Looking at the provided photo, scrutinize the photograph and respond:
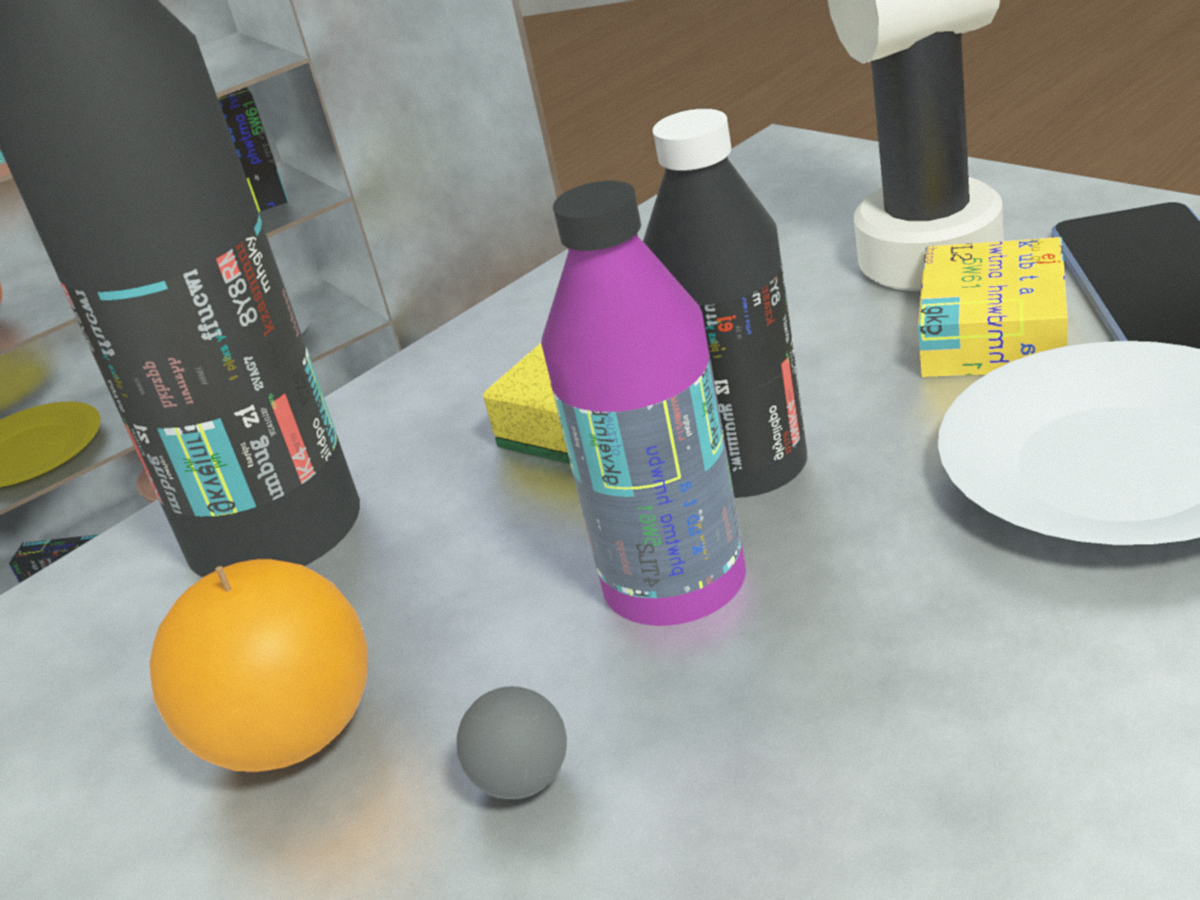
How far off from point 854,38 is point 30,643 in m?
0.492

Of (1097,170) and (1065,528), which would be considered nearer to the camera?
(1065,528)

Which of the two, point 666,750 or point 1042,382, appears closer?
point 666,750

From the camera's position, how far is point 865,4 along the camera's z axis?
2.248 feet

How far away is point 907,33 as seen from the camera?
27.05 inches

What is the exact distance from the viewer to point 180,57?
0.553m

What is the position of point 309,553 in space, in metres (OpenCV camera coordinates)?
(-0.135, 0.048, 0.660)

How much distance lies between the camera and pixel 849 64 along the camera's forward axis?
3.068 meters

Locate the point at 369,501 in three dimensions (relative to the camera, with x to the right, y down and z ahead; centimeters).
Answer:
(-11.3, 2.5, 69.6)

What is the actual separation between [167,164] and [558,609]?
0.239 metres

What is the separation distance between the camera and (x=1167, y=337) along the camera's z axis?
0.666 meters

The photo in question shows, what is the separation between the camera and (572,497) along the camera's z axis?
2.185ft

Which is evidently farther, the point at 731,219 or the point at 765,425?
the point at 765,425

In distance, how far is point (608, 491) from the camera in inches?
21.48

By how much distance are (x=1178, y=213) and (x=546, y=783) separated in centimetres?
48.4

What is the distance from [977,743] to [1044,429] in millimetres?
188

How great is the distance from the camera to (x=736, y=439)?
2.042 feet
